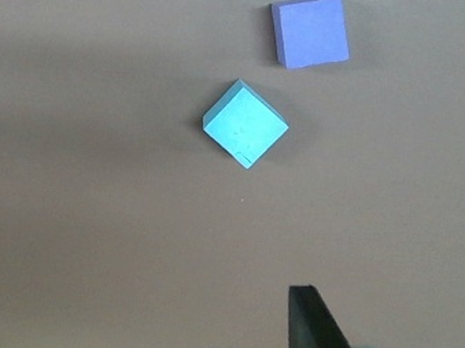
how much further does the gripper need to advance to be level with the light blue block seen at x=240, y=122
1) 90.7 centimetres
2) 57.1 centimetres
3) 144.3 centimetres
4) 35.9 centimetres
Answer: 4)
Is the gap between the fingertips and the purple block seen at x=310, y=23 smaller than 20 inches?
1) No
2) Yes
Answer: 2)
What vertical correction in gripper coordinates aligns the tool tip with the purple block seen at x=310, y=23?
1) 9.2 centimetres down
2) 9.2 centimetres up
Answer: 2)
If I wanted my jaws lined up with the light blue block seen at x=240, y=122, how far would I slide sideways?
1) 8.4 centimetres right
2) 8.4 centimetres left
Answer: 1)
